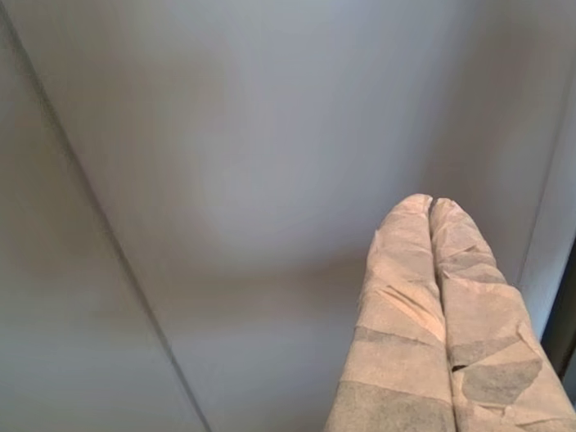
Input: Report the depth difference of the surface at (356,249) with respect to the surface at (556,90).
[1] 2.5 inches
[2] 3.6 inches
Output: 2
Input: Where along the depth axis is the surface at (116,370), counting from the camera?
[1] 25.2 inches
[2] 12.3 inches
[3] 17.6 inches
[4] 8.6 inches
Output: 1
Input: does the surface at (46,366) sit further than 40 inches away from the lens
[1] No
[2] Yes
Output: 1
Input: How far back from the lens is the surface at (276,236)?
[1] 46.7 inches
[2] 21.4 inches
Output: 2
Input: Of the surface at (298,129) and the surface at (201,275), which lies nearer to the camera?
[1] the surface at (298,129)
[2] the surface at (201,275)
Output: 1
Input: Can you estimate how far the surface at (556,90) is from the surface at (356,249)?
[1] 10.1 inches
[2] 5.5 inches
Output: 1
